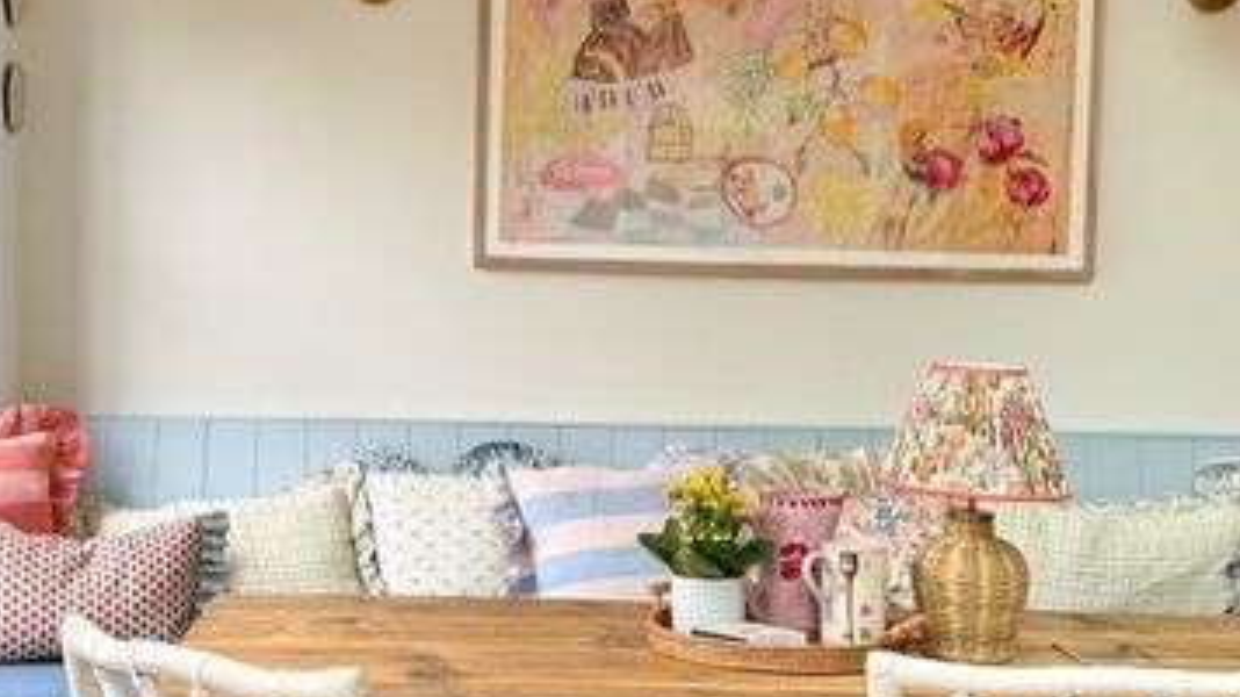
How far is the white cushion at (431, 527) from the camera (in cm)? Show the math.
Opposite edges: (366, 535), (520, 535)
True span: about 27.4 cm
Apparent span = 520 - 366 = 154 px
Focal length: about 1700 px
Distance from the camera = focal length * true span / apparent span = 1700 * 27.4 / 154 = 302.5 cm
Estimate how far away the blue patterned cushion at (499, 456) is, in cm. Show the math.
Opposite edges: (455, 468), (555, 462)
True span: about 19.8 cm
Apparent span = sqrt((555 - 455)^2 + (468 - 462)^2) = 100 px
Distance from the camera = focal length * true span / apparent span = 1700 * 19.8 / 100 = 336.6 cm
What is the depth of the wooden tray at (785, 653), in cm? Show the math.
Opposite edges: (647, 620), (926, 641)
True span: about 34.7 cm
Apparent span = sqrt((926 - 647)^2 + (641 - 620)^2) = 280 px
Distance from the camera = focal length * true span / apparent span = 1700 * 34.7 / 280 = 210.7 cm
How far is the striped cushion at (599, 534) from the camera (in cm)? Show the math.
Opposite edges: (508, 488), (670, 488)
True span: about 28.9 cm
Apparent span = 670 - 508 = 162 px
Distance from the camera = focal length * true span / apparent span = 1700 * 28.9 / 162 = 303.3 cm
